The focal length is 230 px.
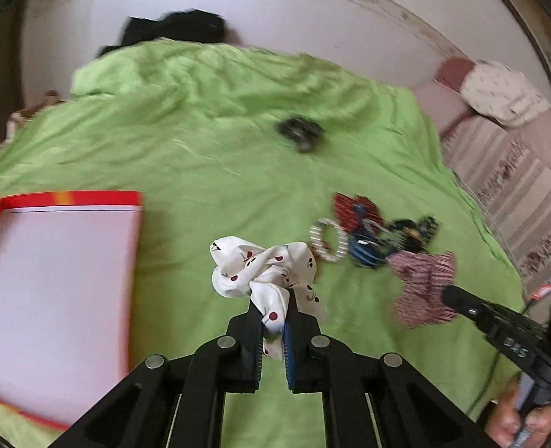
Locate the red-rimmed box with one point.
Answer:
(47,277)

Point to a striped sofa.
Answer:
(518, 179)

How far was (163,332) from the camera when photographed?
0.178 metres

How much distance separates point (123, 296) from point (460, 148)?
0.918 m

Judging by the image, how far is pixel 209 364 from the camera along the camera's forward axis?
0.064 metres

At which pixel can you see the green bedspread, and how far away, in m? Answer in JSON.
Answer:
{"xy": [199, 164], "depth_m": 0.365}

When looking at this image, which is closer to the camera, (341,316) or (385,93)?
(341,316)

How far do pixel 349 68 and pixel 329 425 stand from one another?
39.42 inches

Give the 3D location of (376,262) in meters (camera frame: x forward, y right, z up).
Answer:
(0.297, 0.139, -0.052)

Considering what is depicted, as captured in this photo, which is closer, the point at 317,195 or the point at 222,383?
the point at 222,383

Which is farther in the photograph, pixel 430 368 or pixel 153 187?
pixel 153 187

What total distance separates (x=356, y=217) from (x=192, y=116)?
42.3 centimetres

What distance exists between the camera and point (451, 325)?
25.1cm

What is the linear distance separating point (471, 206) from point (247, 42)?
913 millimetres

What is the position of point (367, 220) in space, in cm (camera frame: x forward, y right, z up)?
(35.1, 14.7, 0.6)

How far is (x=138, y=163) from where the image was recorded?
33.4cm

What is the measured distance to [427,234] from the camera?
34.3 centimetres

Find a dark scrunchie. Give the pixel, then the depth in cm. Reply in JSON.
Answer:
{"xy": [299, 132], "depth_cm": 45.4}

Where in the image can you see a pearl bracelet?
[328,240]

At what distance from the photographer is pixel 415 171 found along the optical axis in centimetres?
52.0

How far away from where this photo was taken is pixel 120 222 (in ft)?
0.804

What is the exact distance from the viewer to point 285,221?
0.319 m
